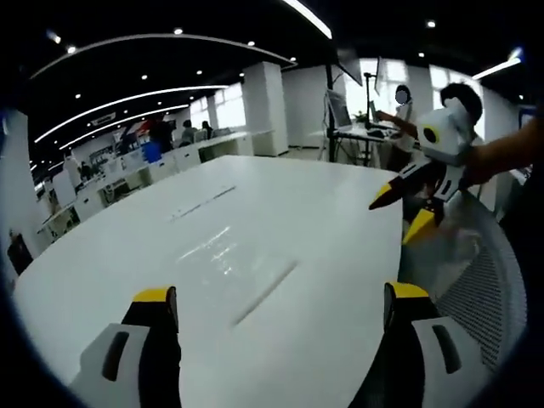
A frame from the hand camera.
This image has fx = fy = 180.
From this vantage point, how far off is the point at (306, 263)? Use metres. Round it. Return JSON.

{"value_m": 0.31}

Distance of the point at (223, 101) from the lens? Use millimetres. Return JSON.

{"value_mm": 5150}

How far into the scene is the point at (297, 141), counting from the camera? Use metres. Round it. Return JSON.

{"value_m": 5.10}

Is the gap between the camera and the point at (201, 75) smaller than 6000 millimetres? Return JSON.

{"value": true}

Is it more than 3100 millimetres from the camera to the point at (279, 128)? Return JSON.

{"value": true}

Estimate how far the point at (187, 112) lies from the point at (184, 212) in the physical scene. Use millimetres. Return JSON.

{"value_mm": 7247}

